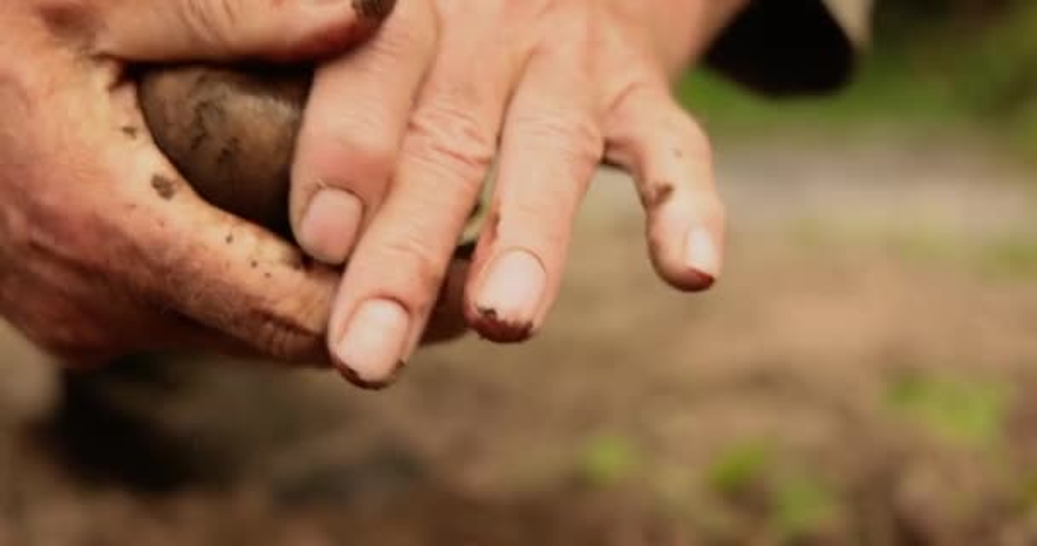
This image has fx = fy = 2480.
Tell me the distance from the camera to the potato at (237,137). In centimetres, please. Return JSON.
=> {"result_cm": 54}
How far into the scene is the surface at (367,123), counting from the camera? In centimetres, please. Return JSON.
=> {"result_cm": 54}
Tell me the distance from the camera to the surface at (546,11). In centimetres, please. Return JSON.
=> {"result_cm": 59}
what is distance between the potato at (237,137) and the surface at (546,11)
In centimetres, please. Return JSON.
=> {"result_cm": 9}
Could you estimate how far the surface at (413,137) is from the camera? In centimetres, please. Return JSON.
=> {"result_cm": 55}
